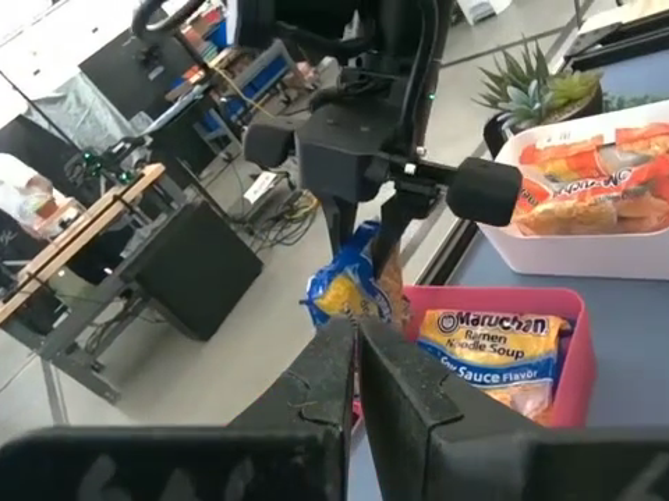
Given 0.2 metres, is the surface at (521, 92) nearer the camera than that?
(A) Yes
(B) No
Answer: B
Estimate depth: the surface at (64, 150).
(A) 3.15 metres
(B) 1.86 metres
Answer: A
How much distance lies between the surface at (4, 302) and the surface at (623, 78), point to point?
(A) 2.72 metres
(B) 4.64 metres
Answer: A
does the surface at (20, 99) sit further than 1 metre away from the lens
(A) Yes
(B) No
Answer: A
Is the camera more than 0.7 metres away from the surface at (432, 96)?
(A) Yes
(B) No
Answer: B
i need the depth for the surface at (4, 302)
(A) 2.26 metres
(B) 4.11 metres
Answer: A
What distance separates the surface at (18, 400) from the camera?
(A) 13.29 metres
(B) 6.89 metres
(C) 3.57 metres
Answer: C
